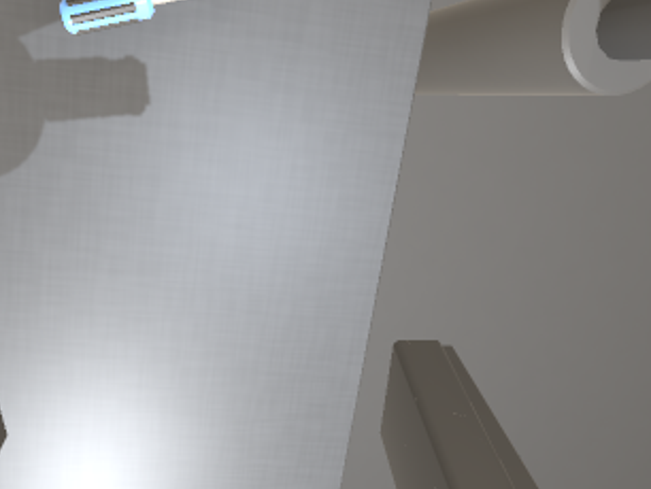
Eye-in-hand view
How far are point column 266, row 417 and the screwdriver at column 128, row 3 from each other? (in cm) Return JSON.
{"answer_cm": 31.1}

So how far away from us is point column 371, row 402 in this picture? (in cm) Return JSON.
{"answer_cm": 142.2}

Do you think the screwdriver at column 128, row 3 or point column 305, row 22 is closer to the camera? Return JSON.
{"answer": "screwdriver at column 128, row 3"}

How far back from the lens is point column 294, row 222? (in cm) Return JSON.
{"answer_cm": 40.7}

